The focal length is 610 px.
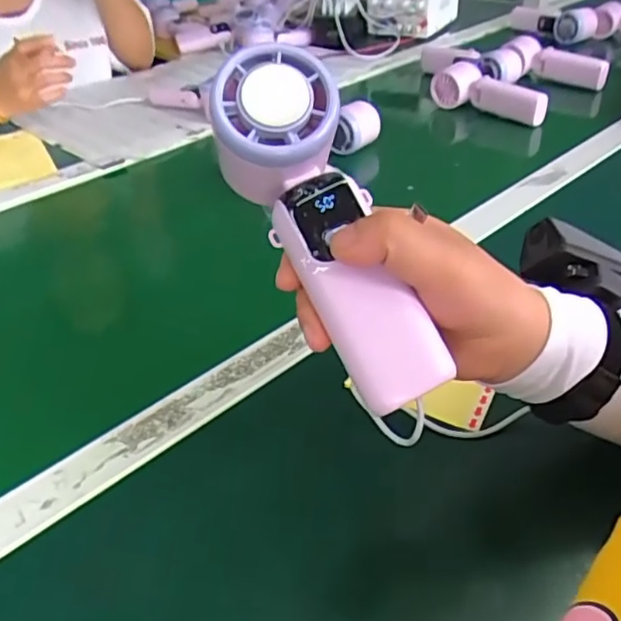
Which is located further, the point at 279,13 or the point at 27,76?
the point at 279,13

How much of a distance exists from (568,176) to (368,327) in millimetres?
524

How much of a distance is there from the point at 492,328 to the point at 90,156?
2.349 ft

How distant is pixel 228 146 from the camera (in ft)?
0.847

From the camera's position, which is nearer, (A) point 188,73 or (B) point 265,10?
(A) point 188,73

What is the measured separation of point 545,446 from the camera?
41.1cm

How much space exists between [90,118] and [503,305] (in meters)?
0.842

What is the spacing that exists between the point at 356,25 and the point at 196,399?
3.169 ft

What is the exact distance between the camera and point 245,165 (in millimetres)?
262

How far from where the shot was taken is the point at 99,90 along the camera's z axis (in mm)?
1022

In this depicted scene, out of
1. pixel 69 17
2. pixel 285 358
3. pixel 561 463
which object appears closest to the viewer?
pixel 561 463

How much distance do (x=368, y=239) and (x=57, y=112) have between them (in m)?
0.873

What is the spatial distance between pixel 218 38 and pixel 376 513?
3.417 feet

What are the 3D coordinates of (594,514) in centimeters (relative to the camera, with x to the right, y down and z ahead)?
(19.3, 13.9, 41.7)

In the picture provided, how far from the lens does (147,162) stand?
2.676 ft

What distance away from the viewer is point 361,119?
0.749m

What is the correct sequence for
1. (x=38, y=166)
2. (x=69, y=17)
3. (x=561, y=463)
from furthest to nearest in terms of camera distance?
(x=69, y=17) → (x=38, y=166) → (x=561, y=463)

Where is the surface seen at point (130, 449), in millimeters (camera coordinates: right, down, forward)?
(-121, 94, 412)

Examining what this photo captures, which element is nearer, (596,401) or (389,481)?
(596,401)

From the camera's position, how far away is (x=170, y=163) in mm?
835

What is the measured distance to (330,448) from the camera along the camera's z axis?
1.404ft

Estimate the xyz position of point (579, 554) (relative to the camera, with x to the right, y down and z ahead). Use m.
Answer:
(0.188, 0.170, 0.428)

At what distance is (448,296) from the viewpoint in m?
0.256
